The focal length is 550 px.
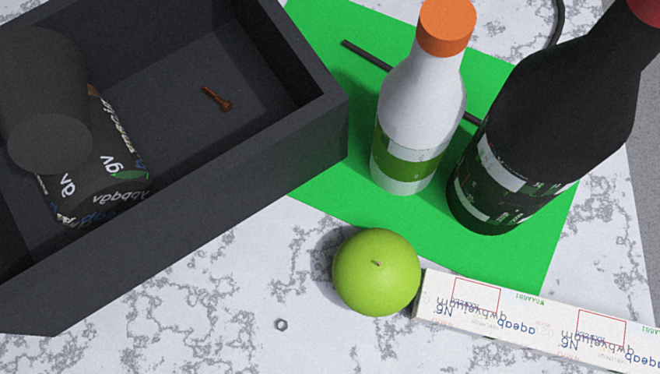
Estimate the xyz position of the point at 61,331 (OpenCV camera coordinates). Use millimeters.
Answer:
(-228, 123, 464)

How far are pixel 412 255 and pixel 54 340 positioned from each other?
314mm

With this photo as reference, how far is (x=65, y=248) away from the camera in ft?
1.204

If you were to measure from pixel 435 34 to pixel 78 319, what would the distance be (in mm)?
376

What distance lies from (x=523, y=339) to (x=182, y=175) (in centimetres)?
32.5

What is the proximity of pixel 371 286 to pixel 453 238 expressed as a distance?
0.110 m

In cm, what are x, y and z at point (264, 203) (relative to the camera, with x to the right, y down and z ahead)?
(-5.9, 1.5, 48.6)

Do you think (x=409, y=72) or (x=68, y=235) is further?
(x=68, y=235)

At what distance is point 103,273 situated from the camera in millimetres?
409

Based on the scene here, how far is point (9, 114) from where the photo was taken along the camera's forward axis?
34.4cm

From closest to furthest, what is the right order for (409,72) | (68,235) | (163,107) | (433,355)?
1. (409,72)
2. (433,355)
3. (68,235)
4. (163,107)

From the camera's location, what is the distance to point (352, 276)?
1.373ft

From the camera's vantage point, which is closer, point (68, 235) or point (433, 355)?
point (433, 355)

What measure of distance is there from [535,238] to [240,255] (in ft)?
0.863

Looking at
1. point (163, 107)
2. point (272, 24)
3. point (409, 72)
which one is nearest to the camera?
point (409, 72)

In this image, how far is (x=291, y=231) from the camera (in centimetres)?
49.3

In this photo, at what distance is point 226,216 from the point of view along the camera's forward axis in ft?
1.503

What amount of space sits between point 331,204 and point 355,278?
9.8 centimetres

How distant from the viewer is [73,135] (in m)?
0.359

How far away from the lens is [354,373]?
455mm

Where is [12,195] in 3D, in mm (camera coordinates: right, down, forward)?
(-293, 8, 503)

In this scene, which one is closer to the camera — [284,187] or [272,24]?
[272,24]

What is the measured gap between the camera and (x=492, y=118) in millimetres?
344
